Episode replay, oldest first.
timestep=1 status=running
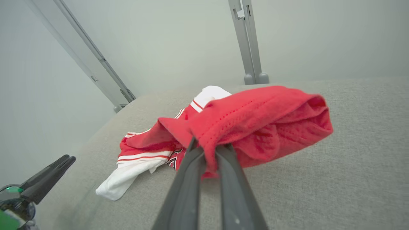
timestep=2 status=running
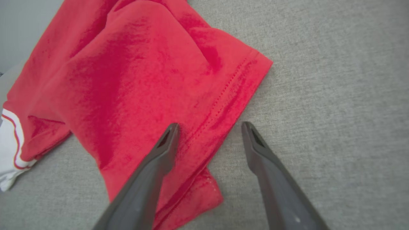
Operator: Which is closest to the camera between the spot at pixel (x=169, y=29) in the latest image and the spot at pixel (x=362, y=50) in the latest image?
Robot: the spot at pixel (x=362, y=50) in the latest image
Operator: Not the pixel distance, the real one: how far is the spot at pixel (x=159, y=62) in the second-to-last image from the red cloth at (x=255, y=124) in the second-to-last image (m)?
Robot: 0.904 m
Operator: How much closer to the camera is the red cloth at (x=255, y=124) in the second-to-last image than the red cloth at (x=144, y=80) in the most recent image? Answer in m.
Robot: 0.036 m
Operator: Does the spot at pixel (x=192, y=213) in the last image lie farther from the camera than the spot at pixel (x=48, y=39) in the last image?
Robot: nope
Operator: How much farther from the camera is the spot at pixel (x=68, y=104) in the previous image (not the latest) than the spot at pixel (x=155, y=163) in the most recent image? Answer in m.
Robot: 0.722 m
